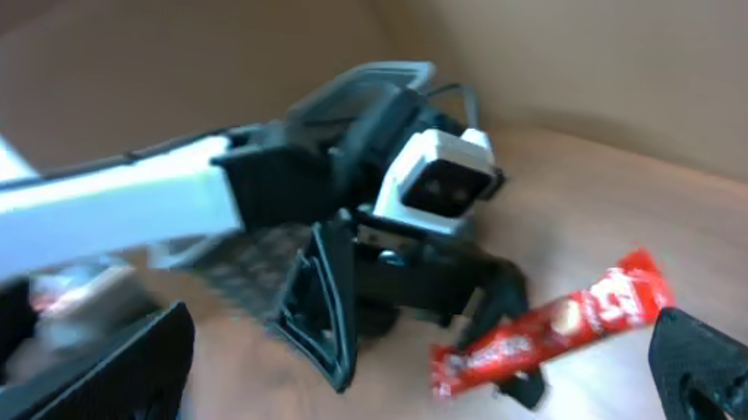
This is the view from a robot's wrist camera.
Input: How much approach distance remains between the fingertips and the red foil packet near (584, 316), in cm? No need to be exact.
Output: 9
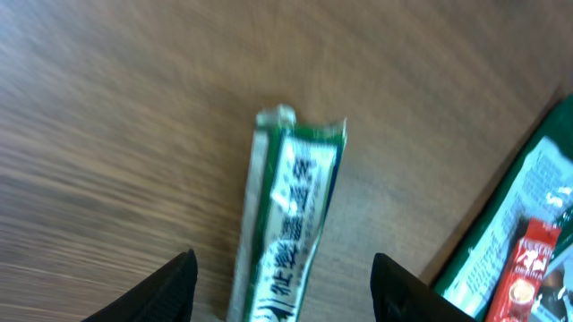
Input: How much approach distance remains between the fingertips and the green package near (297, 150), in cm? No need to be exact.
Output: 2
